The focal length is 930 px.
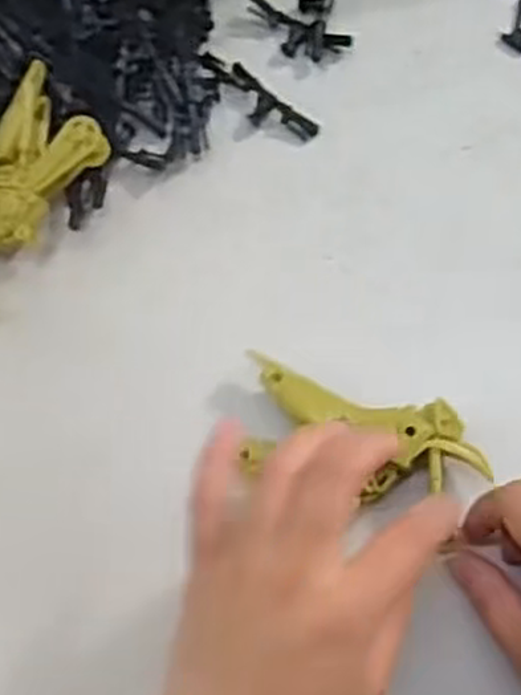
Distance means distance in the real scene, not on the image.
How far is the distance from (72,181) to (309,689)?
0.242 metres

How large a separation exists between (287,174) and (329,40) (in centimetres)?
6.1

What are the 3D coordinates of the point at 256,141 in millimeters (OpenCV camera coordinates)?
(0, -87, 424)

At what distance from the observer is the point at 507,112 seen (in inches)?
16.01

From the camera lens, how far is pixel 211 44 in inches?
17.06

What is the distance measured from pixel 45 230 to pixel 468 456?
20.8 cm

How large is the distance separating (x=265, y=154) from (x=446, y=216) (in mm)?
83

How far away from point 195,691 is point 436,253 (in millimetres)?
209

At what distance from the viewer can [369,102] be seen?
0.417m

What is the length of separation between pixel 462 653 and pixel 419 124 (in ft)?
0.737

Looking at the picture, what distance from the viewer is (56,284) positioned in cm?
42.7

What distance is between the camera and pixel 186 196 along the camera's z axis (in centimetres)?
42.5

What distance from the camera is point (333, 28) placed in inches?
16.81

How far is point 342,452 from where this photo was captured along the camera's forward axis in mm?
305

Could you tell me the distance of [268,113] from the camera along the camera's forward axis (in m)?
0.425

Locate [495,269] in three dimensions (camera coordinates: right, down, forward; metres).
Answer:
(0.100, -0.033, 0.393)

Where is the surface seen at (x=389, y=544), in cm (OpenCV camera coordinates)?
(4.1, 6.4, 29.4)

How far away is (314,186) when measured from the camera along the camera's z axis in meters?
0.416
